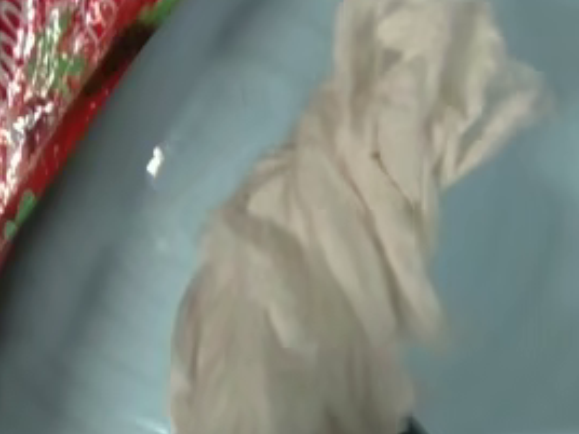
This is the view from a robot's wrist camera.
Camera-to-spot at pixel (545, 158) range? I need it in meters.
approximately 0.089m
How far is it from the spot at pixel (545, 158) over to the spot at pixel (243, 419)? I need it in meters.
approximately 0.050m
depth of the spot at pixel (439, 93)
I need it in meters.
approximately 0.083m
